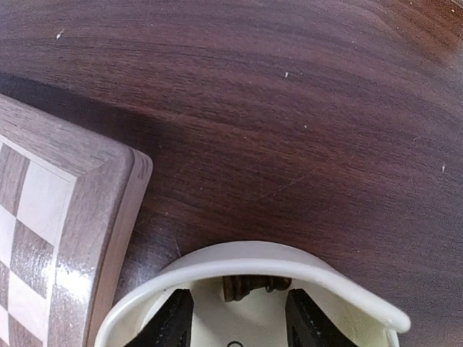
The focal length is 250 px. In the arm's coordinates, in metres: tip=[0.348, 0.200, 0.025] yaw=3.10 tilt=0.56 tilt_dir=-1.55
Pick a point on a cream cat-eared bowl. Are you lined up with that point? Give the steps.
Cream cat-eared bowl: at (253, 321)
Where the gripper would land: (239, 297)
Gap right in the picture ≈ 0.006 m
Gap up in the picture ≈ -0.014 m
Picture right, in the arm's axes = (cos(yaw), sin(yaw)) = (cos(3.10), sin(3.10)) = (-0.999, 0.042)
Picture up, in the arm's axes = (-sin(yaw), cos(yaw)) = (-0.042, -0.999)
Move = gap right × picture right + gap up × picture up = 0.006 × (-0.999, 0.042) + (-0.014) × (-0.042, -0.999) = (-0.005, 0.014) m
Goal = tip + move = (0.348, 0.200) + (-0.005, 0.014) = (0.343, 0.214) m
Distance to move = √((-0.005)² + 0.014²) = 0.015 m
Lined up (within 0.02 m)? 0.015 < 0.02, so yes
